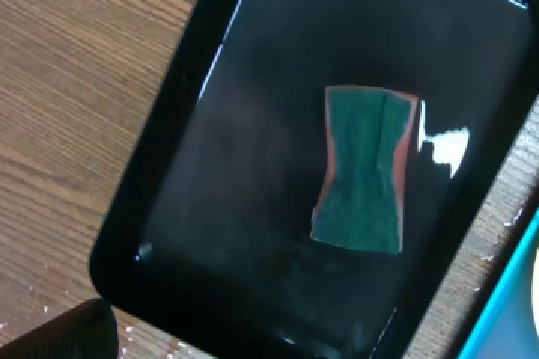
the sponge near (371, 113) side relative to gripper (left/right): right
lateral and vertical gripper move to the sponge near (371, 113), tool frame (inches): 0.7 to the right, 1.0 down
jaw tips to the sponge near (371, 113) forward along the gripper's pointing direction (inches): 7.1
